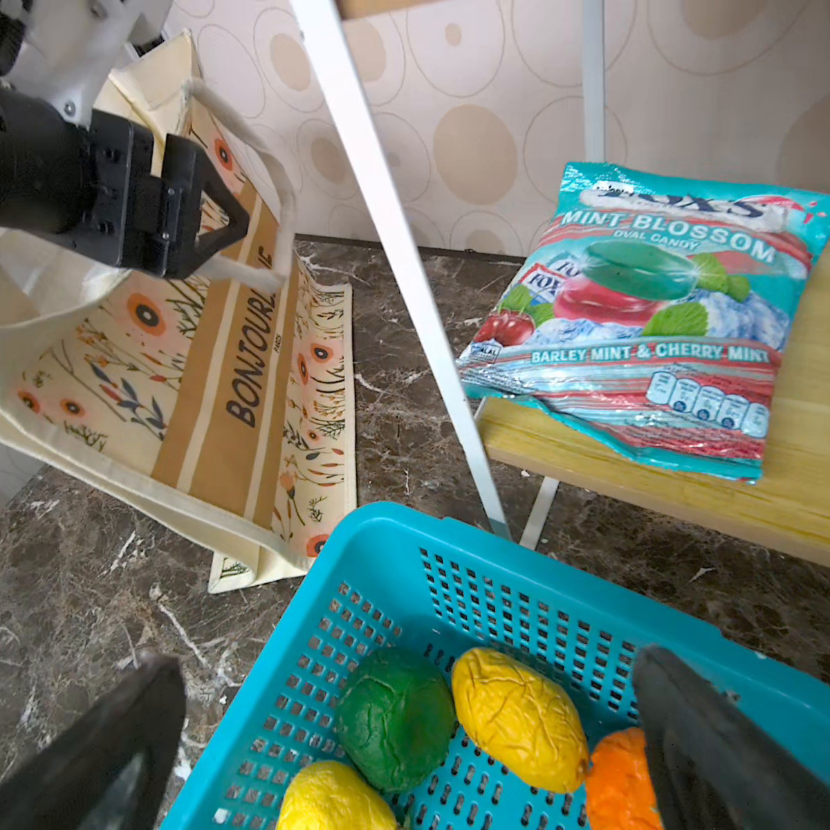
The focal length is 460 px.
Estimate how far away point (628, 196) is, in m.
0.244
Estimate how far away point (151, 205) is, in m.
0.235
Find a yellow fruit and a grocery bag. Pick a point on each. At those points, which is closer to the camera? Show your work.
Yellow fruit: at (514, 710), depth ~ 24.7 cm
Grocery bag: at (177, 390), depth ~ 33.2 cm
Comparison: 24.7 < 33.2
Answer: yellow fruit
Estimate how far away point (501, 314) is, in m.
0.228
